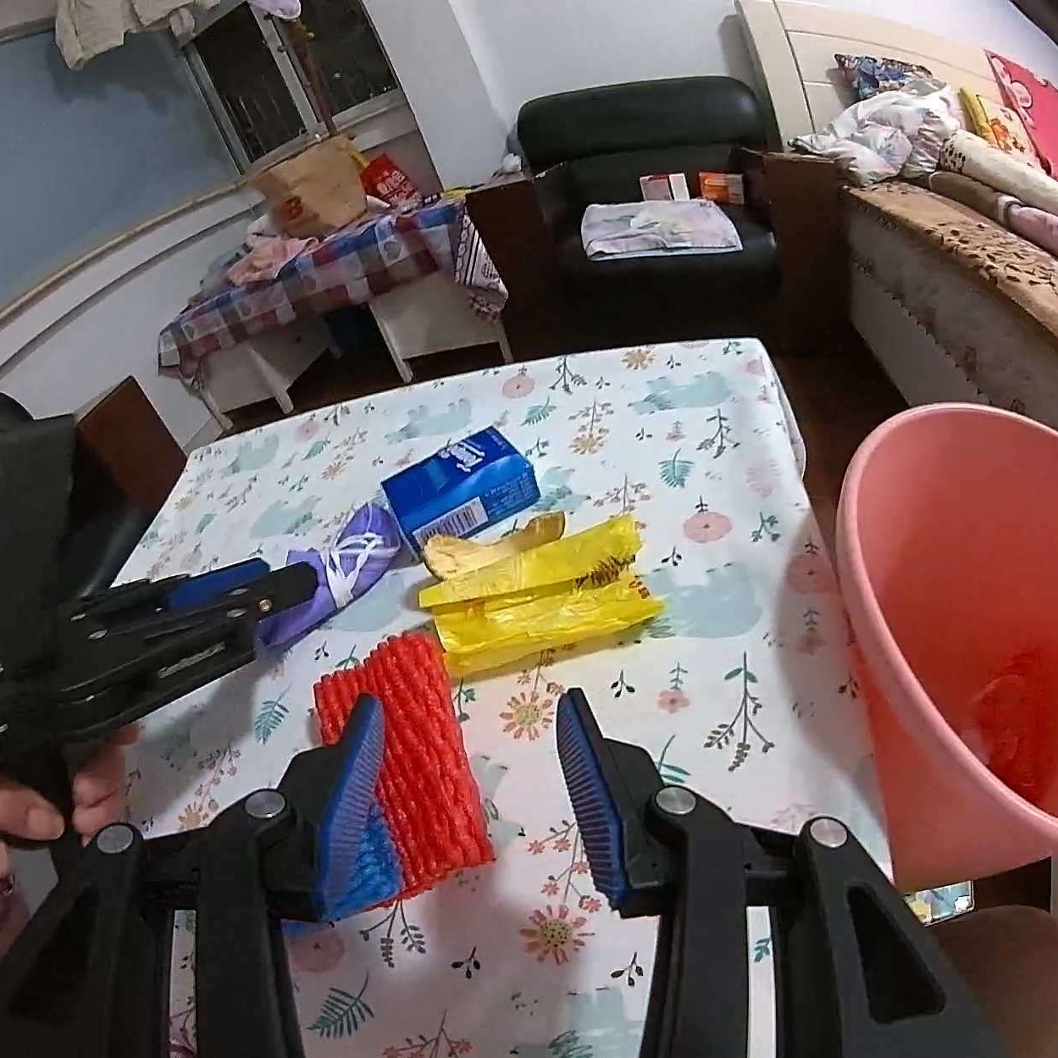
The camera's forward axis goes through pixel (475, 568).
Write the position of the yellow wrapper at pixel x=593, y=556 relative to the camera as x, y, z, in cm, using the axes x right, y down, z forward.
(4.8, -0.8, 20.5)

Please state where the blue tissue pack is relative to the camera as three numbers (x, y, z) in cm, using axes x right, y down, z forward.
(0.1, -4.5, 25.7)

